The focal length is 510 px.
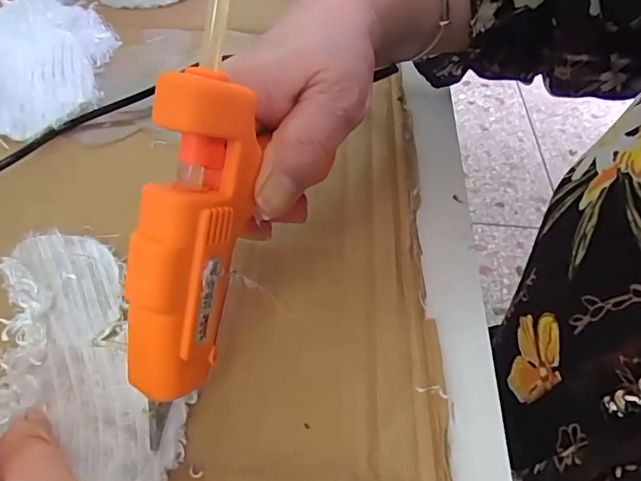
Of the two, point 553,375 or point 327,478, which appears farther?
point 553,375

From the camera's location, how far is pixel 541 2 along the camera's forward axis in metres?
0.29

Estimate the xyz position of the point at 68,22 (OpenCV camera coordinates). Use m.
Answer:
(-0.193, -0.167, 0.363)

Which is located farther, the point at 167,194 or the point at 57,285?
the point at 57,285

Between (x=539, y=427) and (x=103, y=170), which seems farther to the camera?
(x=103, y=170)

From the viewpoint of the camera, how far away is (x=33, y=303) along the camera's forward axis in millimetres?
218

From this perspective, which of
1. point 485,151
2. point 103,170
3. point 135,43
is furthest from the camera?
point 485,151

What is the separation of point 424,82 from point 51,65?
264 millimetres

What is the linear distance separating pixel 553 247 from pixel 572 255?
1.6 cm

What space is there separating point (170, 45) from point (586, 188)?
0.32m

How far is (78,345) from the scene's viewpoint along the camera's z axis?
0.702ft

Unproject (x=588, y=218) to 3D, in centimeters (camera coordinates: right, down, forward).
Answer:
(11.0, -1.0, 21.8)

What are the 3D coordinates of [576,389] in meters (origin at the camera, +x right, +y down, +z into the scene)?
(0.110, 0.063, 0.233)

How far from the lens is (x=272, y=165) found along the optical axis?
0.599 ft

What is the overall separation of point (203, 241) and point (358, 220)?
123 millimetres

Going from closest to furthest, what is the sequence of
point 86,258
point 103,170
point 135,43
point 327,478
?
1. point 327,478
2. point 86,258
3. point 103,170
4. point 135,43

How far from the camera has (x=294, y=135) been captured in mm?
184

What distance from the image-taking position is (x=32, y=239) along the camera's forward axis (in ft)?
0.79

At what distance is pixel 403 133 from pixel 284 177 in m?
0.17

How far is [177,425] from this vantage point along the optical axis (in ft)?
0.64

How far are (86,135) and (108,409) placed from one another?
20.1cm

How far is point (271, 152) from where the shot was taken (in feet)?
0.61

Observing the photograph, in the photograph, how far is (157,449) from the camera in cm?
19.1
